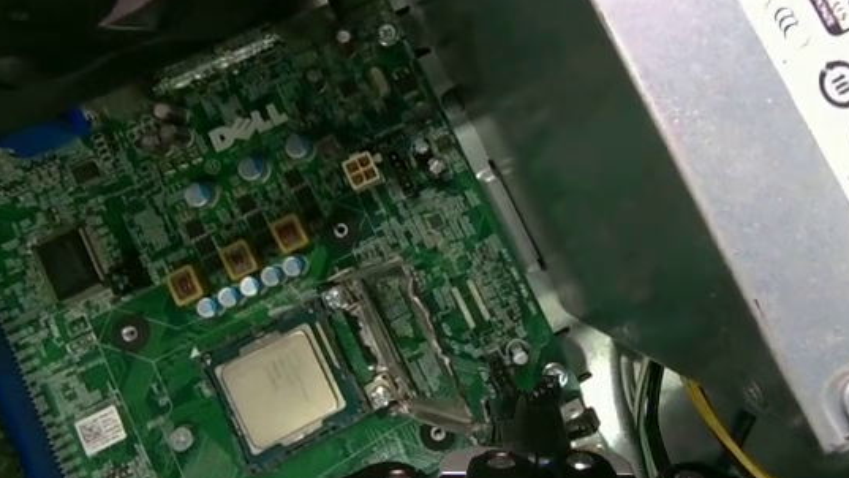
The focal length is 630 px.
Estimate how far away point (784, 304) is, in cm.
8.0
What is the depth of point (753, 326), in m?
0.08
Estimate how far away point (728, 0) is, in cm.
8.5
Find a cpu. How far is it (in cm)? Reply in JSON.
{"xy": [286, 386], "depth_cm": 20.0}
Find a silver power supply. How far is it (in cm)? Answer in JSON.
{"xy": [729, 84], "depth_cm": 8.4}
